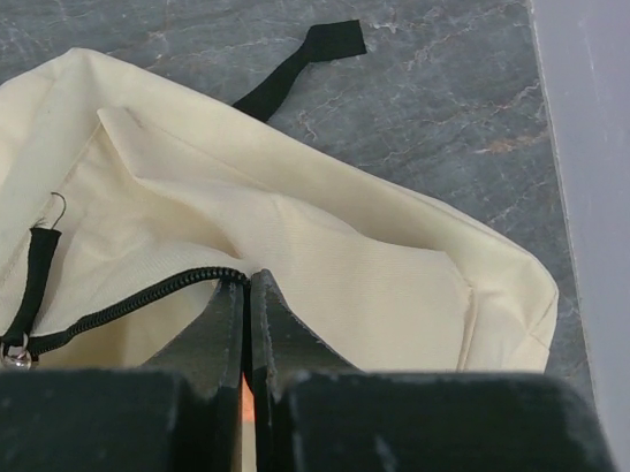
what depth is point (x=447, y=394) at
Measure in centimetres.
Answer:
~3.5 centimetres
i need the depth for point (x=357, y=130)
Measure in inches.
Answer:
~14.3 inches
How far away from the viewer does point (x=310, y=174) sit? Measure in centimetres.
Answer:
~26.9 centimetres
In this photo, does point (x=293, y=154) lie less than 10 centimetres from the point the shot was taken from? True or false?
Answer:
false
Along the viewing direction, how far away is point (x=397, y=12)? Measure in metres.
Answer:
~0.390 metres
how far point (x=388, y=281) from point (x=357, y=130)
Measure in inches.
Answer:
~5.8 inches
